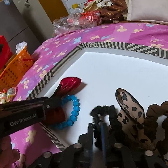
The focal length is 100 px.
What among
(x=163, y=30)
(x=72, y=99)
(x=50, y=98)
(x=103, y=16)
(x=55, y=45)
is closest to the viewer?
(x=50, y=98)

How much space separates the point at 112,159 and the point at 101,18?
2.760 feet

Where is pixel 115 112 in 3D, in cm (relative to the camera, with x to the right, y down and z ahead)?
(3.9, 3.5, 11.3)

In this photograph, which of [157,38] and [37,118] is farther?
[157,38]

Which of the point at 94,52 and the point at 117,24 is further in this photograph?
the point at 117,24

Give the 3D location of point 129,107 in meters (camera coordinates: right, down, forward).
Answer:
(0.043, 0.022, 0.085)

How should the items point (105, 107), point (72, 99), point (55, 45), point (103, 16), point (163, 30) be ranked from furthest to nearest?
point (103, 16) > point (55, 45) > point (163, 30) > point (72, 99) > point (105, 107)

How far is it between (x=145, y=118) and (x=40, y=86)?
233 mm

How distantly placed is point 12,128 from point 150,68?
23.0cm

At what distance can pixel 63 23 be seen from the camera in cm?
74.7

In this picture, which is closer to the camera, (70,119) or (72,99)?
(70,119)

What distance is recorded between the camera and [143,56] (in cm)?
17.8

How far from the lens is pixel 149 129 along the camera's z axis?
8.2 cm

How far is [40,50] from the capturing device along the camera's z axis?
61.7 cm

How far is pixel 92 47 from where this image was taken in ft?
0.883

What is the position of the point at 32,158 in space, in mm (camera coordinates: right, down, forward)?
(-113, 142, 138)

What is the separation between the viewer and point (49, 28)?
1285 millimetres

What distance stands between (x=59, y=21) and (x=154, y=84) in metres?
0.870

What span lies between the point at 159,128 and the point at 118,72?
13.1 cm

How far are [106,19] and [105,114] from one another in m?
0.751

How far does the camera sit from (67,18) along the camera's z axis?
2.552 ft

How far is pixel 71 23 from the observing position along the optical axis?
2.472 feet

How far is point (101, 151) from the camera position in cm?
10.5
